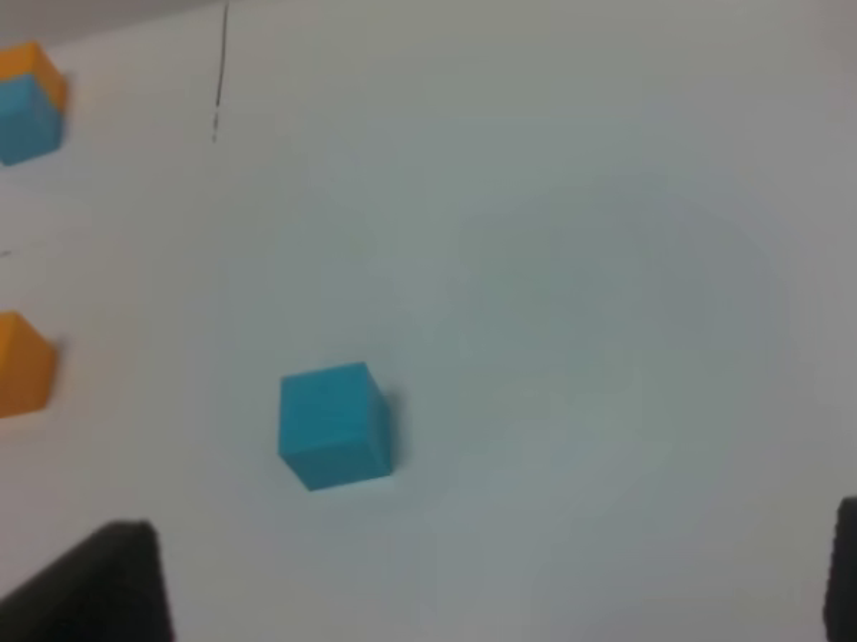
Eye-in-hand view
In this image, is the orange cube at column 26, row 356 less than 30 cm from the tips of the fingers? No.
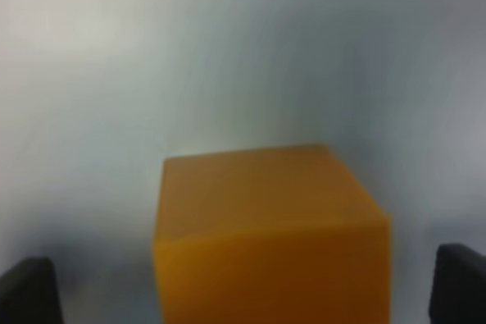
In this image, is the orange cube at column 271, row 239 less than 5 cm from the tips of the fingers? Yes.
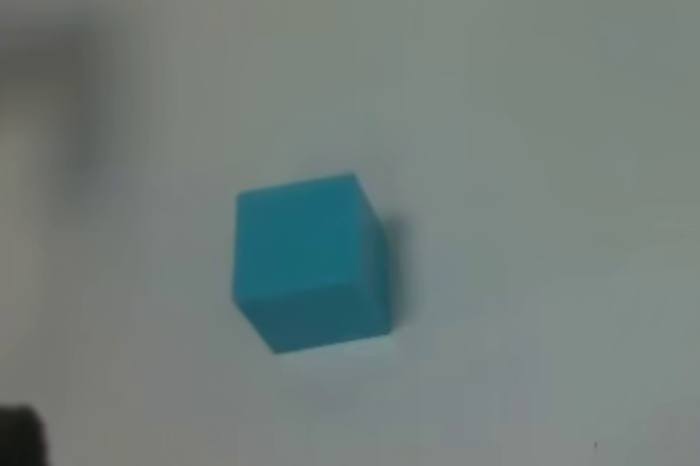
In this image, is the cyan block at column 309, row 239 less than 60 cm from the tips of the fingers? Yes.
